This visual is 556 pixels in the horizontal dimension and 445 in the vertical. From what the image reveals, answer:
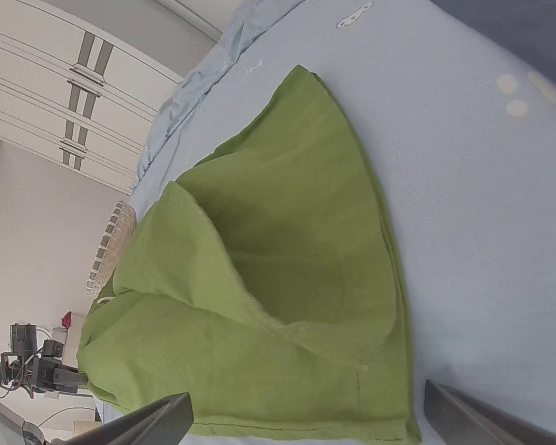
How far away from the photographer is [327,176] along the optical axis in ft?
0.459

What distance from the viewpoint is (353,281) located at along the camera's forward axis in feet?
0.344

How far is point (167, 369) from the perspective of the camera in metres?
0.156

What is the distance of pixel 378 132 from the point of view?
5.50 inches

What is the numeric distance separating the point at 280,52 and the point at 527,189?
15.59 inches

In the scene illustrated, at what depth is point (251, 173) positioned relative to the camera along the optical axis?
0.175 m

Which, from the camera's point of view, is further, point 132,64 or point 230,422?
point 132,64

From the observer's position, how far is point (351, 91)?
0.593 ft

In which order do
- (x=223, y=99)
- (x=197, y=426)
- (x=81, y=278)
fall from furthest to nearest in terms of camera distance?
(x=81, y=278), (x=223, y=99), (x=197, y=426)

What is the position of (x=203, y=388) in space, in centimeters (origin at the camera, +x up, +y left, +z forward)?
(-9.8, 4.8, 13.0)

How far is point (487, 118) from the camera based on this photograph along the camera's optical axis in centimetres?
9.3

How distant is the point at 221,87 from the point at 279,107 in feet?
1.457

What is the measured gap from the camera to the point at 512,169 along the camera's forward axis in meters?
0.076

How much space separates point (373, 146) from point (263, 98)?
0.222 metres

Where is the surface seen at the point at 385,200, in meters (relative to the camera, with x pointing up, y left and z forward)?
(0.012, -0.051, 0.117)

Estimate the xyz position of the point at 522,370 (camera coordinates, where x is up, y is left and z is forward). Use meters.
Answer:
(-0.042, -0.075, 0.047)

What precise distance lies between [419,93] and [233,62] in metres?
0.635

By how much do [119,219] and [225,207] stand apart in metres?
0.513

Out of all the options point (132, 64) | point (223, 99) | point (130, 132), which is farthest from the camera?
point (130, 132)

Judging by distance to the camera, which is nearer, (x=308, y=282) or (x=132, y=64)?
(x=308, y=282)

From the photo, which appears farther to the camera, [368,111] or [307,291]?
[368,111]

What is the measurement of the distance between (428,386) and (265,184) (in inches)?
5.50

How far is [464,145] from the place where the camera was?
0.097 metres
